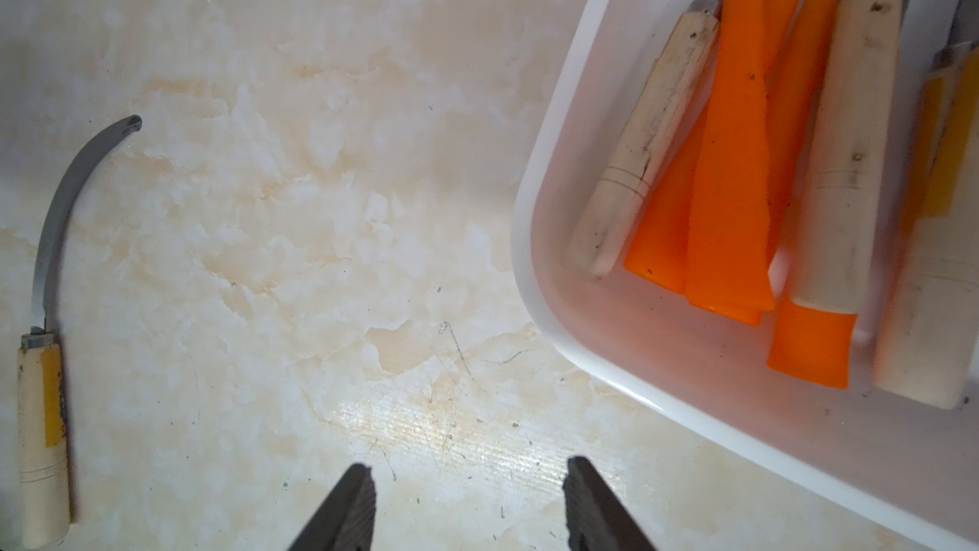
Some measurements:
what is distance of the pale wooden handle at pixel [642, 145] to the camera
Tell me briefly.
Close to 19.1 cm.
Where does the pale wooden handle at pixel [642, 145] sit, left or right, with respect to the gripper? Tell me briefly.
Right!
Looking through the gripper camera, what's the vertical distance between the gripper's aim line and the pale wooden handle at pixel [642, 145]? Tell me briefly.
Target offset 4.6 cm up.
